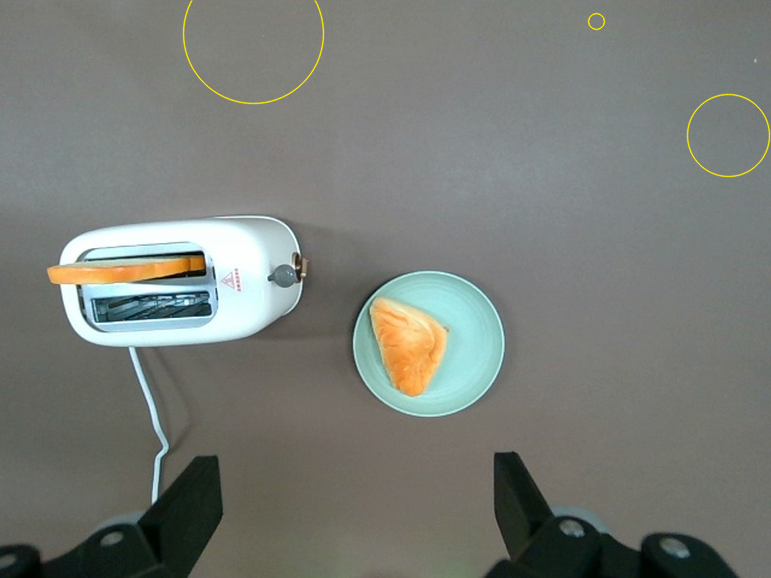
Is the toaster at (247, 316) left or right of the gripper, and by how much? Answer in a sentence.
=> The TCP must translate sideways to align with the toaster at (247, 316), by 14.0 cm to the left.
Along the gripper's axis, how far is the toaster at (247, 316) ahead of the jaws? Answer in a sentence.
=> Along the gripper's pointing direction, the toaster at (247, 316) lies ahead of the fingertips by 32.6 cm.
